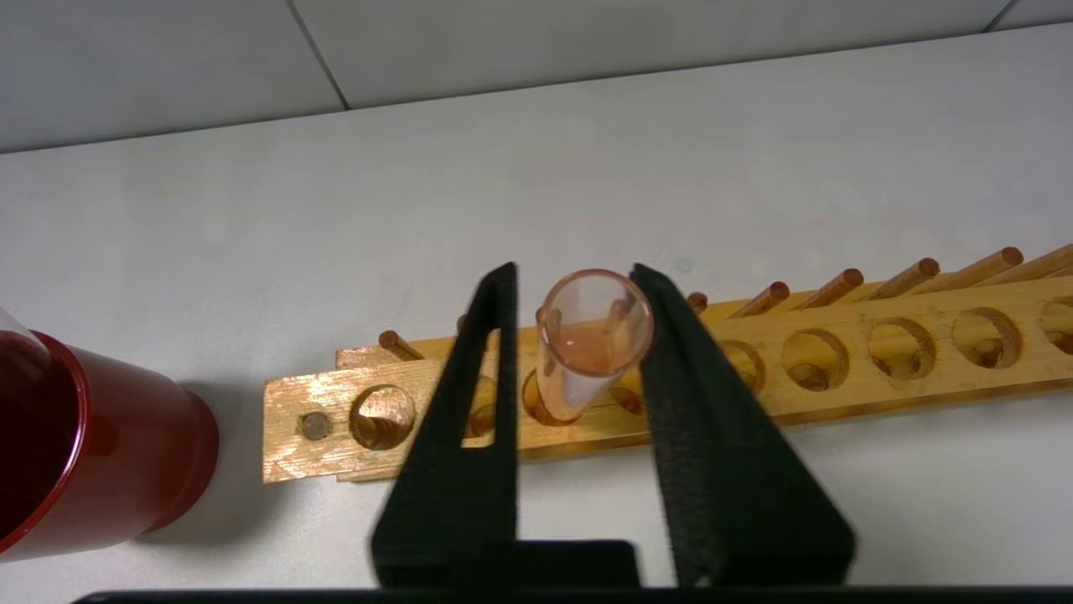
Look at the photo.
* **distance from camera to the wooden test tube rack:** 19.1cm.
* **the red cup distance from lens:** 19.7cm.
